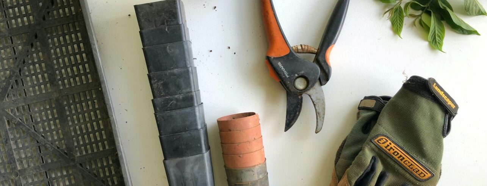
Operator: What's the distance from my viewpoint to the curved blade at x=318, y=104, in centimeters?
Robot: Around 53.1 centimeters
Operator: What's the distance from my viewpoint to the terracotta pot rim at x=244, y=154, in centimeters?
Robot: Around 50.7 centimeters
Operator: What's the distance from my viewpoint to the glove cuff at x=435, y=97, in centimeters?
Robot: Around 50.4 centimeters
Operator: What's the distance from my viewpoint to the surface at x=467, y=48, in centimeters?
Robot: Around 55.1 centimeters
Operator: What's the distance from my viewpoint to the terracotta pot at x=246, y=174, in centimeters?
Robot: Around 50.8 centimeters
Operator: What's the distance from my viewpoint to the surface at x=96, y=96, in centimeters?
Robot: Around 52.8 centimeters
